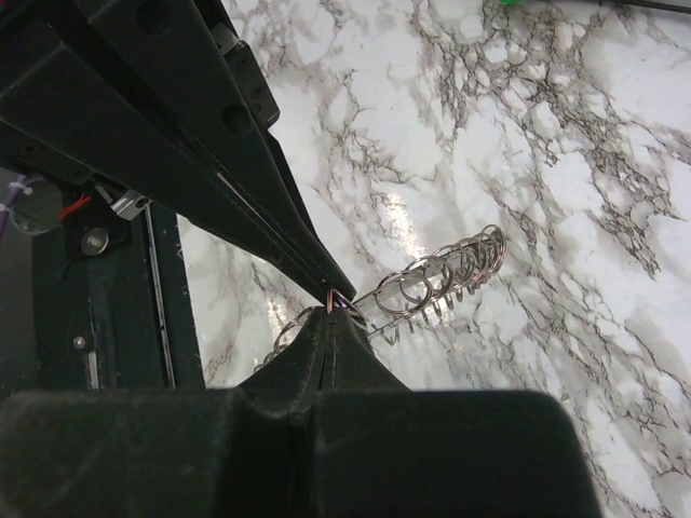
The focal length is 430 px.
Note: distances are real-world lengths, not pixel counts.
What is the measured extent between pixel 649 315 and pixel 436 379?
0.556 feet

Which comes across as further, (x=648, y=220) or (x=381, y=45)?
(x=381, y=45)

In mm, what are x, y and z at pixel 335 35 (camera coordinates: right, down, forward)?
(-15, -251, 468)

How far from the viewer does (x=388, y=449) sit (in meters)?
0.03

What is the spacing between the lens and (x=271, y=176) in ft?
0.43

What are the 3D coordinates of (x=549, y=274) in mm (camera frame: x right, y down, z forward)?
(164, 11, 344)

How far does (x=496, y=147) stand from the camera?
38.9 centimetres

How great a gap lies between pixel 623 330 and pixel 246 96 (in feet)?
1.04

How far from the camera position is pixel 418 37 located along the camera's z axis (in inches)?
17.56

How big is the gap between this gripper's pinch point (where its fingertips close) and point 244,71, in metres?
0.09

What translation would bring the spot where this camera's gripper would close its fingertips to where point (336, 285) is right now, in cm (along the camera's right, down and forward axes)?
(0.2, -1.1, 1.0)

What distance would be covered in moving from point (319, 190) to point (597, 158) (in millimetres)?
251

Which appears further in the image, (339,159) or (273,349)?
(339,159)

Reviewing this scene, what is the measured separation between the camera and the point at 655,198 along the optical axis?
1.142ft

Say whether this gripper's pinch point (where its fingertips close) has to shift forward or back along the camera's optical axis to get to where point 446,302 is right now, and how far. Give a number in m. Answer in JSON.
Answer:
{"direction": "forward", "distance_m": 0.203}

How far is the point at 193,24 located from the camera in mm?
99

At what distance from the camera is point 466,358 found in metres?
0.34

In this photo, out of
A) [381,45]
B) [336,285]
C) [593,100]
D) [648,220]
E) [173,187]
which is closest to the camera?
[173,187]

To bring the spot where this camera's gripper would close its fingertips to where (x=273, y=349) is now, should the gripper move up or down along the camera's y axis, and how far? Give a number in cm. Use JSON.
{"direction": "down", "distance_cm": 5.6}

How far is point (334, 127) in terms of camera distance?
0.43 metres

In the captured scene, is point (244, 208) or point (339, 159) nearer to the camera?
point (244, 208)

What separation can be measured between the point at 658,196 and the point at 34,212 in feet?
2.02

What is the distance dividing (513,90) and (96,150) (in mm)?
399

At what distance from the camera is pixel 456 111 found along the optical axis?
0.41m

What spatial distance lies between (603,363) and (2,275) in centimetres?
57.6

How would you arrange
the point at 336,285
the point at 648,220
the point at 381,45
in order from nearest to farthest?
1. the point at 336,285
2. the point at 648,220
3. the point at 381,45

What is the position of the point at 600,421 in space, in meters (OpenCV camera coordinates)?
(0.183, 0.116, 0.304)
